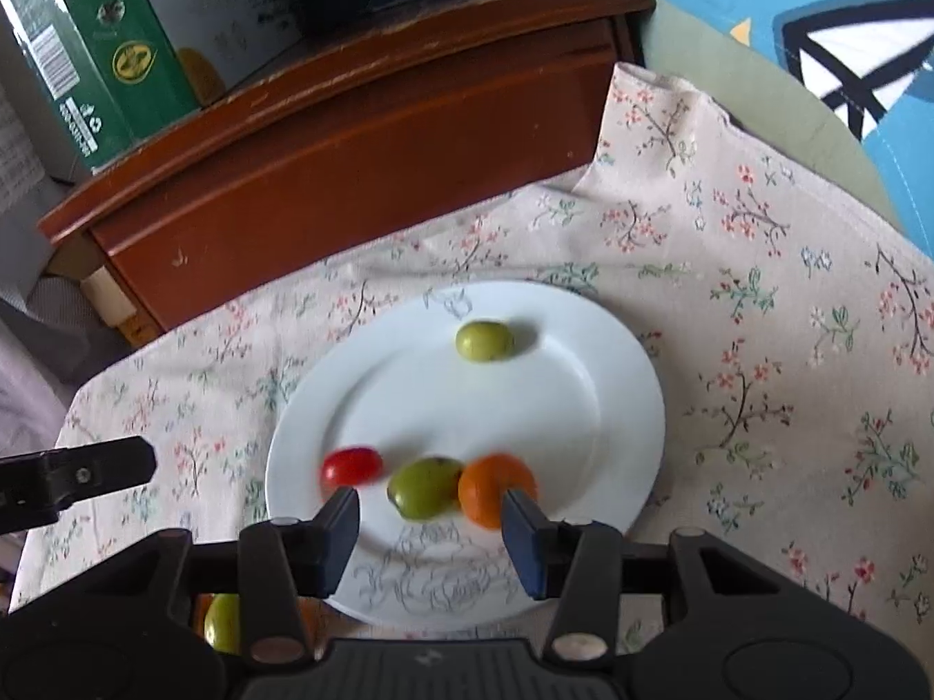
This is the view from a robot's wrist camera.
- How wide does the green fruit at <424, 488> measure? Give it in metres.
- Something like 0.034 metres.
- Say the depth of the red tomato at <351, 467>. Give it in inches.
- Close to 9.6 inches.
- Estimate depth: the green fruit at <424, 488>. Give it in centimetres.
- Roughly 21.5 centimetres.
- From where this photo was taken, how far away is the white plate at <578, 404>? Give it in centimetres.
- About 24.2 centimetres.
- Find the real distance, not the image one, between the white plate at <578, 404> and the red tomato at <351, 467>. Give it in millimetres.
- approx 113 millimetres
